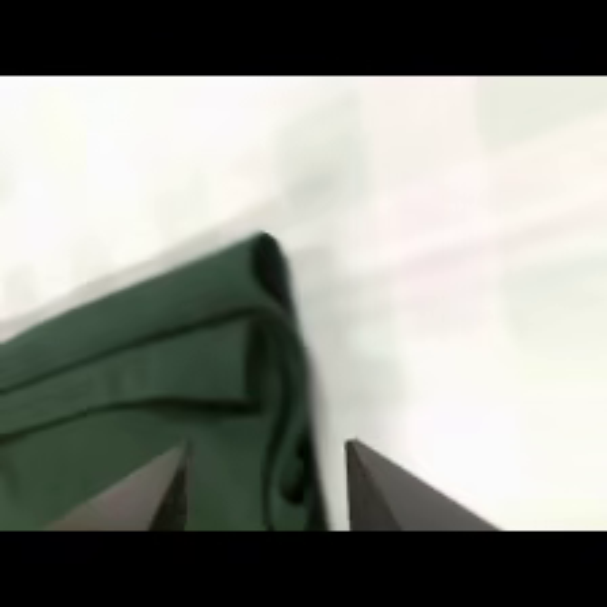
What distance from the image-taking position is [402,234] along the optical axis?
0.755 feet

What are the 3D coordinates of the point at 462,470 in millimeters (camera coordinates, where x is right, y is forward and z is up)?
(74, 232, -50)

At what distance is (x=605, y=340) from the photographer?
19.2 cm

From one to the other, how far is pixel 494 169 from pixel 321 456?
5.43 inches

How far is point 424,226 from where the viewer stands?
22.5 cm

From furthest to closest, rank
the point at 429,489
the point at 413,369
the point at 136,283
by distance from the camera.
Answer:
the point at 136,283 → the point at 413,369 → the point at 429,489

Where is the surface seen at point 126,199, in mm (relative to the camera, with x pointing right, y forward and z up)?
(-72, 327, 73)

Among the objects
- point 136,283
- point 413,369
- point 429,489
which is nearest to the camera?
point 429,489

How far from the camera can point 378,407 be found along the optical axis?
251 millimetres

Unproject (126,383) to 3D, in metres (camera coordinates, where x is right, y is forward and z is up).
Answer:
(-0.076, 0.344, -0.026)

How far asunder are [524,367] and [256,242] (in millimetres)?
123

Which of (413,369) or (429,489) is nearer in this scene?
(429,489)

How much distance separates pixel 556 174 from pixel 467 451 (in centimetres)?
10.0

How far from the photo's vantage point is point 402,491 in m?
0.15

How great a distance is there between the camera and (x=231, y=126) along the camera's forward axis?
0.898ft

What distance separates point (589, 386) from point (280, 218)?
0.14m

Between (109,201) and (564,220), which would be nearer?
(564,220)

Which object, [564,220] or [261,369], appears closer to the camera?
[564,220]

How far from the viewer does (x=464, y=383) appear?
0.740 ft

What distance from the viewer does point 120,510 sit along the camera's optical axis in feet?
0.46

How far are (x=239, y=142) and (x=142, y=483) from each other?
0.17 m

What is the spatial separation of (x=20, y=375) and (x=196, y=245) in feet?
0.57

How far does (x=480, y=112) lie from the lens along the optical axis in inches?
8.13
